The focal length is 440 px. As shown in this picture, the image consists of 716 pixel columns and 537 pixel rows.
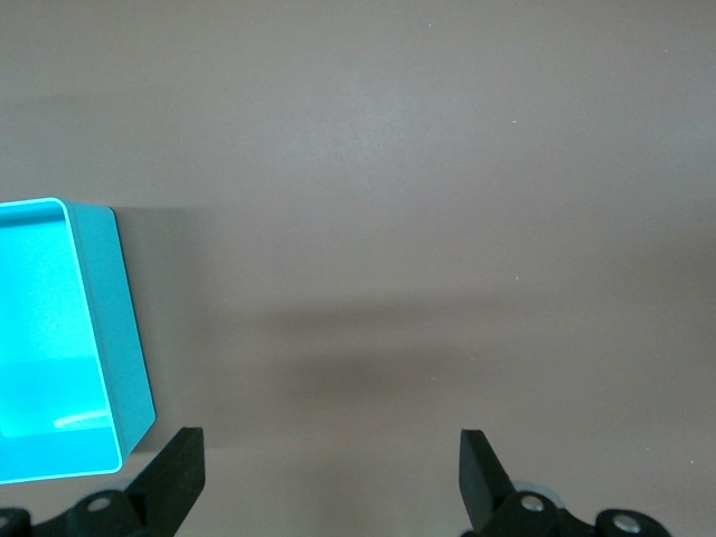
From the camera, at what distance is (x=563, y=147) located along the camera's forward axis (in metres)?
0.533

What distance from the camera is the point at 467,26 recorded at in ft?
1.681

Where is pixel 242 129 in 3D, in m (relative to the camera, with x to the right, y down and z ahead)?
(-0.148, -0.179, 0.538)

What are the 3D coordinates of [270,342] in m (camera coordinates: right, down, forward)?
(-0.123, 0.094, 0.584)

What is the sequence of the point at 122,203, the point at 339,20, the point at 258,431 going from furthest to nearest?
1. the point at 258,431
2. the point at 122,203
3. the point at 339,20

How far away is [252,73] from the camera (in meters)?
0.527

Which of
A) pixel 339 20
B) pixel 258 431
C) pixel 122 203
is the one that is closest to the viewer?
pixel 339 20

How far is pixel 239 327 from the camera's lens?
0.581 meters

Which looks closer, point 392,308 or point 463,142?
point 463,142

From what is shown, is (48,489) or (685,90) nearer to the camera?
(685,90)

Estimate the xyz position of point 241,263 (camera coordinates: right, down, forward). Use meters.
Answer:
(-0.157, -0.013, 0.566)

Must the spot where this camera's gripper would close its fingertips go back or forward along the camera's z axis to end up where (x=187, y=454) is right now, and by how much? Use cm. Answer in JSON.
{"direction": "back", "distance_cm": 2.8}

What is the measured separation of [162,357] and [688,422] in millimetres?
726

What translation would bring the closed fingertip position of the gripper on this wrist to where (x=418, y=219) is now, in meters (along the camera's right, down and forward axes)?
(0.083, -0.130, 0.387)

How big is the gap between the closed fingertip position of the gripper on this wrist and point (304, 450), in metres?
0.487

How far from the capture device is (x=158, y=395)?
1.971ft

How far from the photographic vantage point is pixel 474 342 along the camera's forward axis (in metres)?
0.577

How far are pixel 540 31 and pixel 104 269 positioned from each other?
596 millimetres

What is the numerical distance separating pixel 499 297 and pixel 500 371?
0.104 metres

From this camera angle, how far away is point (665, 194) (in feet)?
1.770

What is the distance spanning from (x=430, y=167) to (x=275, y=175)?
0.194 metres

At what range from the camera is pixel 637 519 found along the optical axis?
94mm

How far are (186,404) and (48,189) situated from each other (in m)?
0.336

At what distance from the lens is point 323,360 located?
586 millimetres

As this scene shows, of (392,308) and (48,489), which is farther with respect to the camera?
(48,489)

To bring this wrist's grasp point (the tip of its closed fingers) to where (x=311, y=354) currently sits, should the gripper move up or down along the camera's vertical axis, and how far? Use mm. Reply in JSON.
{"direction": "down", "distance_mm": 47}

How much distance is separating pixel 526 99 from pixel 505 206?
131mm
